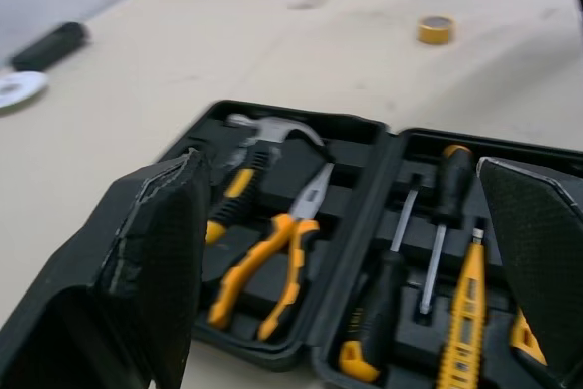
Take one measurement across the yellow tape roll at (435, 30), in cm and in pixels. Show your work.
Actual span: about 4.5 cm
Endpoints: (418, 30), (453, 30)
Span in the image = 453 - 418 = 35 px
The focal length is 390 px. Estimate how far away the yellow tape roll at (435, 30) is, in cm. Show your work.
Depth = focal length * actual span / span in the image = 390 * 4.5 / 35 = 50.1 cm
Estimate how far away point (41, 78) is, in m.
0.524
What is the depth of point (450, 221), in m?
0.275
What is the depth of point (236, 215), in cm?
29.1
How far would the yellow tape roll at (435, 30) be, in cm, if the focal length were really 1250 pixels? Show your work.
Depth = focal length * actual span / span in the image = 1250 * 4.5 / 35 = 160.7 cm
